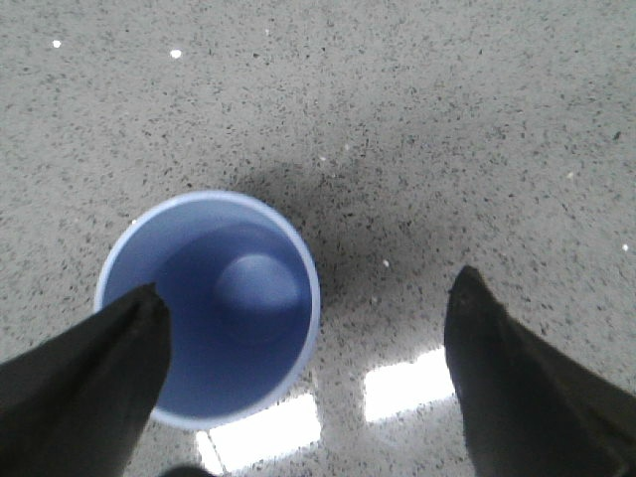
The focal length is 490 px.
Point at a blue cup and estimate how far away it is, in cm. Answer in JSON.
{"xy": [231, 267], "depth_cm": 27.6}
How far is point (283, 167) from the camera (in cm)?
28.5
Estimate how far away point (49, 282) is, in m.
0.280
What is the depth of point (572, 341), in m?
0.260
